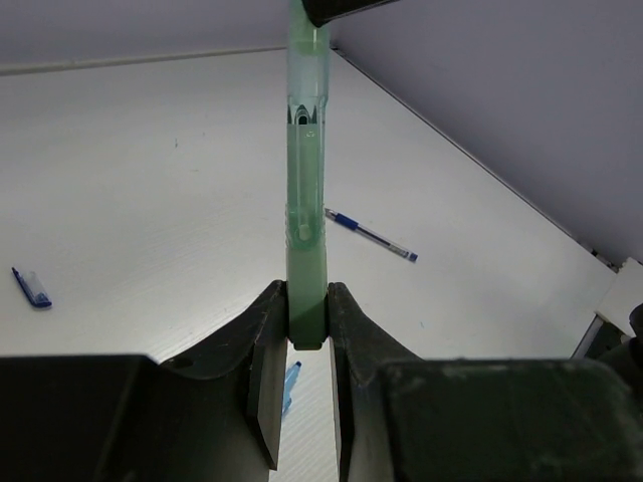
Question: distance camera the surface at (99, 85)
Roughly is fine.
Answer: Around 0.53 meters.

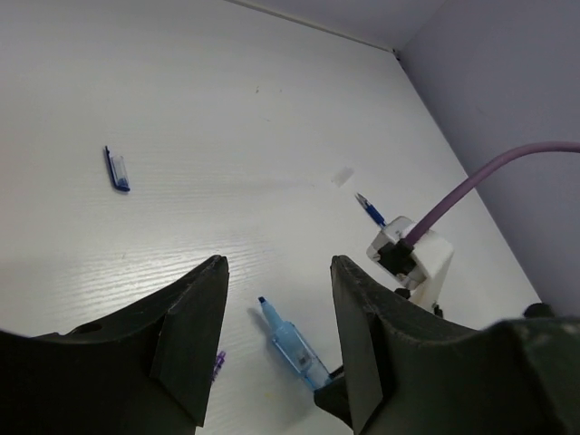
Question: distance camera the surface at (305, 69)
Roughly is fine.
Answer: Around 0.58 meters.

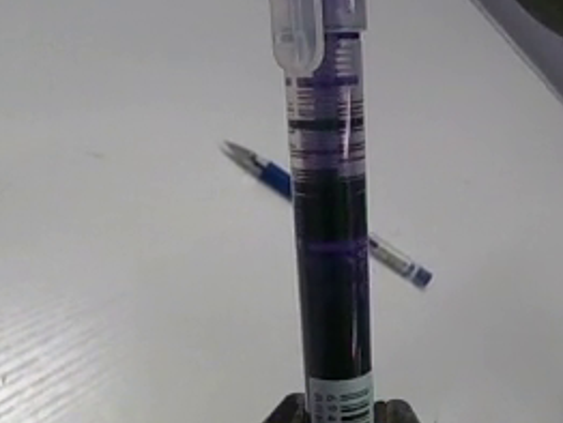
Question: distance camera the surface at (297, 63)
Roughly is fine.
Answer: Around 0.10 meters.

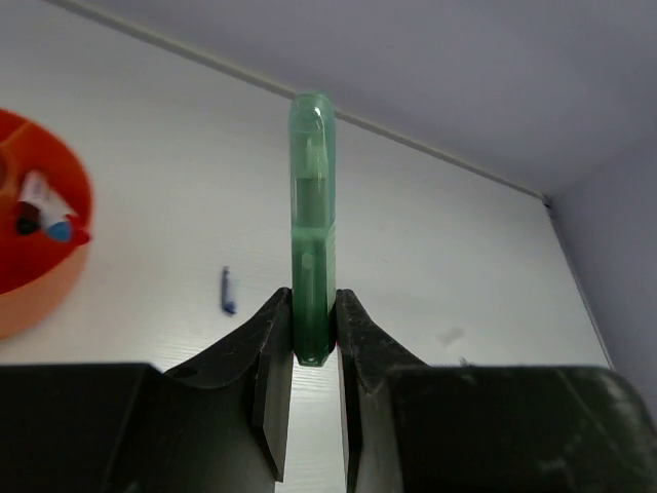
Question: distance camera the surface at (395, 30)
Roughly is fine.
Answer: Around 0.56 meters.

